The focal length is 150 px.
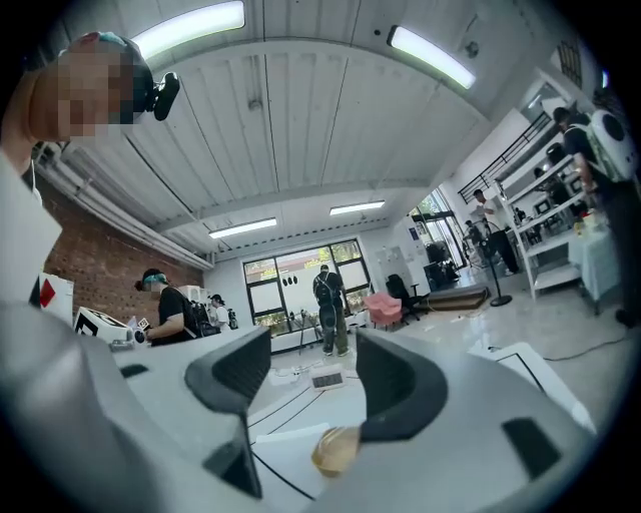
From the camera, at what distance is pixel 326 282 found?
261.4 cm

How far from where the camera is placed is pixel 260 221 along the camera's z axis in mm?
2444

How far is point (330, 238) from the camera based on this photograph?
4.41 m

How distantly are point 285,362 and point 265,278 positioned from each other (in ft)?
7.14

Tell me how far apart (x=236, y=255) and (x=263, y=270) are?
83.8cm

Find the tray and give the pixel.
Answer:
[336,452]

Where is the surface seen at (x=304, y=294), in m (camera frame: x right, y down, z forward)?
(-0.264, 1.067, 4.031)

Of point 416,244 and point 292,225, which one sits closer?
point 292,225

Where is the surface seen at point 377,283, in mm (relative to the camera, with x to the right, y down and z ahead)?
(1725, 783, 3978)

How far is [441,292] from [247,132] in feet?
15.37

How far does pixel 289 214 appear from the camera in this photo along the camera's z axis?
311.5cm

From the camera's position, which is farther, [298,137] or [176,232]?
[176,232]

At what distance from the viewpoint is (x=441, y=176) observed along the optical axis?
99.54 inches

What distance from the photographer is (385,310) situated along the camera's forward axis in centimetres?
279.8

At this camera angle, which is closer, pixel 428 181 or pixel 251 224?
pixel 251 224

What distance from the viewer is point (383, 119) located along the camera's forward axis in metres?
1.45

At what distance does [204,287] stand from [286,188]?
333.9 centimetres

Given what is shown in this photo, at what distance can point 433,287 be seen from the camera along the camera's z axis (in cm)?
357.1
